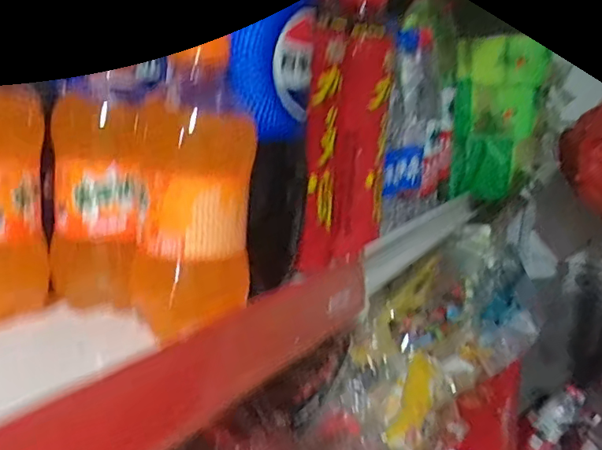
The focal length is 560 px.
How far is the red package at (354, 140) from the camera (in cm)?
44.2
